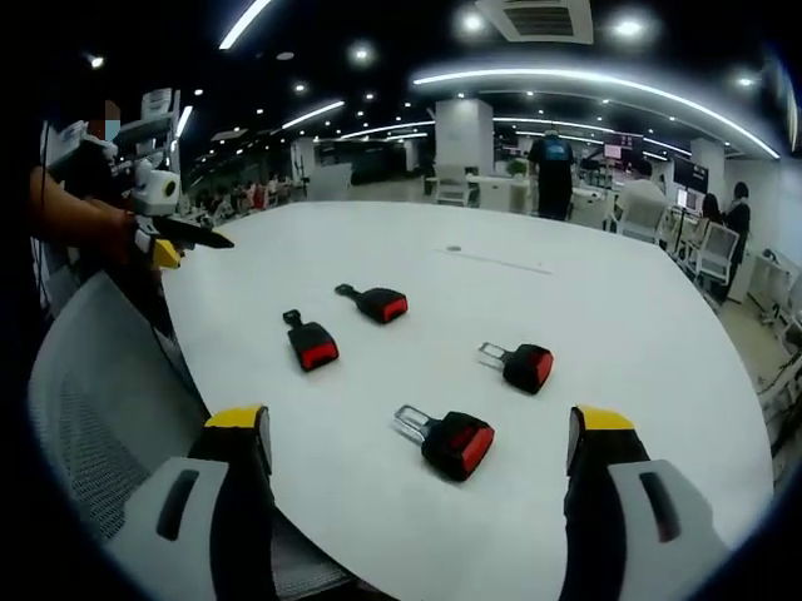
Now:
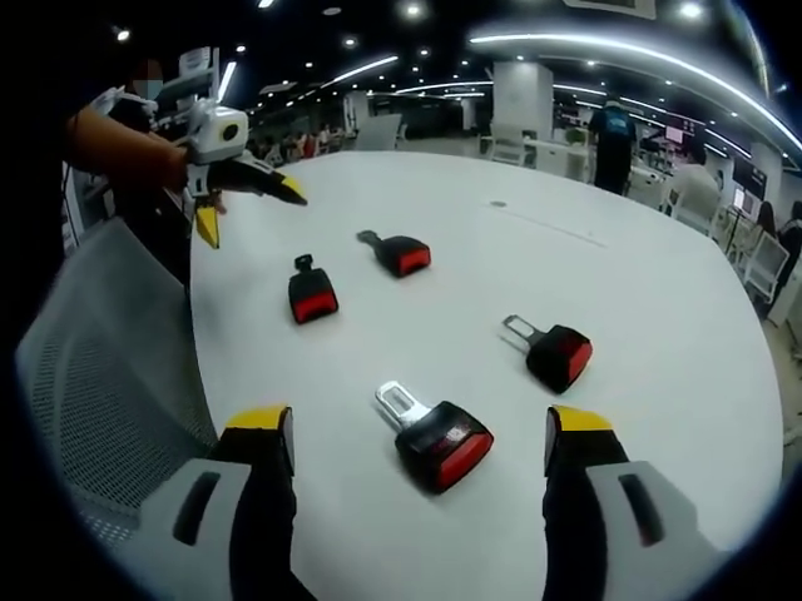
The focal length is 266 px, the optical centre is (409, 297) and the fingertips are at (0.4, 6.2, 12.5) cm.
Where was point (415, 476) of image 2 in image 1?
[441, 472]
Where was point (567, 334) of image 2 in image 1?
[531, 350]
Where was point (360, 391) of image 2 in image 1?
[377, 418]
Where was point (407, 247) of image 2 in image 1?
[386, 297]
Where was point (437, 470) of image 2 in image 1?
[460, 457]
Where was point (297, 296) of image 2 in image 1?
[301, 347]
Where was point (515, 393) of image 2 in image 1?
[500, 399]
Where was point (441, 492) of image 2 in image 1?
[465, 479]
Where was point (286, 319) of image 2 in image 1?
[293, 369]
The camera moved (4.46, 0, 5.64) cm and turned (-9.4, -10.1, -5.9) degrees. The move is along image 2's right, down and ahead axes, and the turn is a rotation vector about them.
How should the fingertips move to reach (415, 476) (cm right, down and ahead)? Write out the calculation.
Match in image 1: (441, 472)
Lens distortion: noticeable, but triangulation still works here
With the camera's turn undone = (441, 472) rotated by (9.4, 10.1, 5.9) degrees = (470, 424)
Disparity in x = 470 - 415 = 55 px
Pixels from centre = 470 - 409 = 61 px
Depth = (focal length × move right - pixels from centre × move ahead) / disparity = (266 × 4.46 - 61 × 5.64) / 55 = (1186.36 - 344.04) / 55 = 842.32 / 55 = 15.3 cm
Right of the camera ≈ 0.4 cm
Down from the camera ≈ 12.3 cm
Offset = (right, down, depth) - fingertips = (0.4, 12.3, 15.3) - (0.4, 6.2, 12.5) = (0.0, 6.1, 2.8) cm
Between the fingers? no
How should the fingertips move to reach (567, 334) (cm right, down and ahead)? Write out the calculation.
Match in image 1: (531, 350)
Lens distortion: too large to triangulate
Estimated depth ≈ 20.6 cm
Right of the camera ≈ 14.0 cm
Down from the camera ≈ 3.3 cm
Offset = (right, down, depth) - fingertips = (14.0, 3.3, 20.6) - (0.4, 6.2, 12.5) = (13.6, -2.9, 8.1) cm
Between the fingers? no
